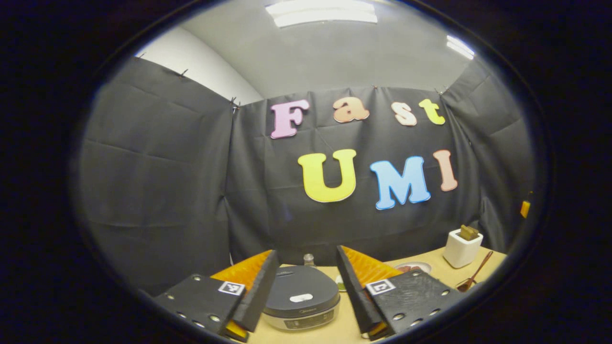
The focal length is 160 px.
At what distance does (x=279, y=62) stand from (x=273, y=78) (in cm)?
40.9

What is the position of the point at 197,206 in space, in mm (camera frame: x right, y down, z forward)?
(-655, 223, 737)

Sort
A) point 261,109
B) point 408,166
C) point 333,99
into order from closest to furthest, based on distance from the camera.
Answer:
point 408,166, point 333,99, point 261,109

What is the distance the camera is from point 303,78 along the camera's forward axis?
2.315 metres

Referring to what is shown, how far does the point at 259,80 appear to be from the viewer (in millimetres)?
2439

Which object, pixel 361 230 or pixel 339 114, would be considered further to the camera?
pixel 339 114

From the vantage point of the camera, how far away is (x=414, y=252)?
0.663 meters

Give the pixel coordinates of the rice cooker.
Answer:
(301, 298)

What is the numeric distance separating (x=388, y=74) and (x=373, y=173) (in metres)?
2.394

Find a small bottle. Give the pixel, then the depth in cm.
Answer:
(309, 259), 56.2 cm

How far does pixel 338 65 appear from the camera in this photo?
1.930 m

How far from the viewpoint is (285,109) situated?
3.693 feet

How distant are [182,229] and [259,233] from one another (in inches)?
19.78

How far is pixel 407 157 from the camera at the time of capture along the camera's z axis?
0.820 m

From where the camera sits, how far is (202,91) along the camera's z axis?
2.832 feet

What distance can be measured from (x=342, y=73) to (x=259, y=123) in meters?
2.061

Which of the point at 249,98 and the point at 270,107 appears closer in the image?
the point at 270,107

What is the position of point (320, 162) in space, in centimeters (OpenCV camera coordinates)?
(8.9, -8.4, 92.8)

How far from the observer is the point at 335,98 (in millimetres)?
1052
